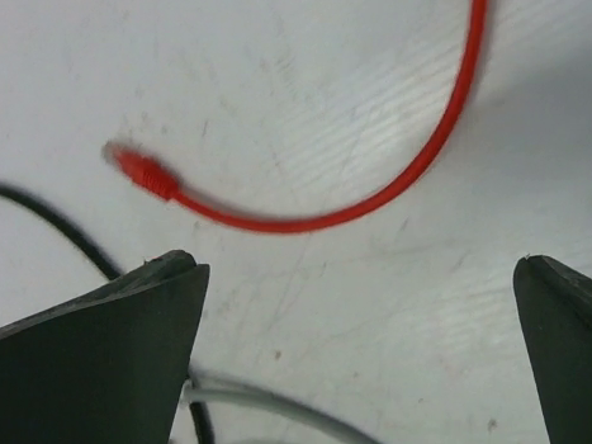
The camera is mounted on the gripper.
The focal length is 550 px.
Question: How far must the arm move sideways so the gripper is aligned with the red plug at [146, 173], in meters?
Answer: left 0.105 m

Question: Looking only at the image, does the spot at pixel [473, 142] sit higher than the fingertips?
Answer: yes

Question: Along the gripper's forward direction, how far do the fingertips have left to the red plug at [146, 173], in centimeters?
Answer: 9.9 cm

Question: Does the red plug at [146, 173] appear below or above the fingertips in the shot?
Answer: above

